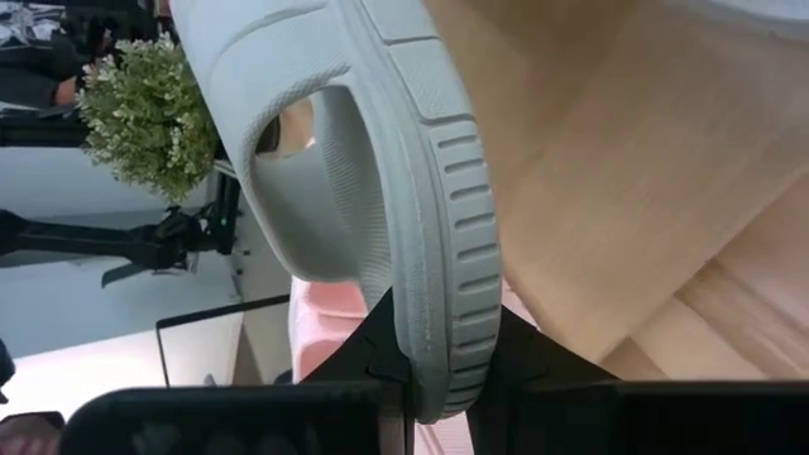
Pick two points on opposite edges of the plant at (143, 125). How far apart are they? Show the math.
True span ≈ 17.2 cm
Edge pixels: (115, 57), (176, 202)
Span in the image = √((176 − 115)² + (202 − 57)²) = 157 px
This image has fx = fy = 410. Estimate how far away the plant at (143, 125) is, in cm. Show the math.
Depth = focal length × true span / span in the image = 410 × 17.2 / 157 = 44.9 cm
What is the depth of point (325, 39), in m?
0.075
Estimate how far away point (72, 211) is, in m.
3.464
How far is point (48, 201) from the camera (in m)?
3.331
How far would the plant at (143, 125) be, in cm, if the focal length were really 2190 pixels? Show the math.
Depth = focal length × true span / span in the image = 2190 × 17.2 / 157 = 239.9 cm
